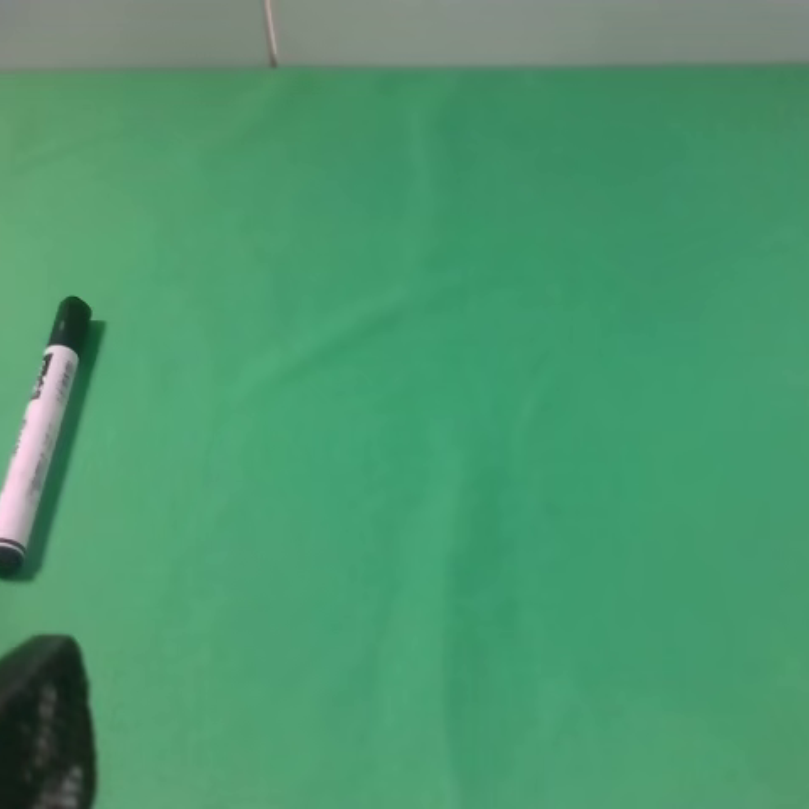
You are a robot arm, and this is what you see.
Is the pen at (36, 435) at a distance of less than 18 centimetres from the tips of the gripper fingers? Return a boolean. False
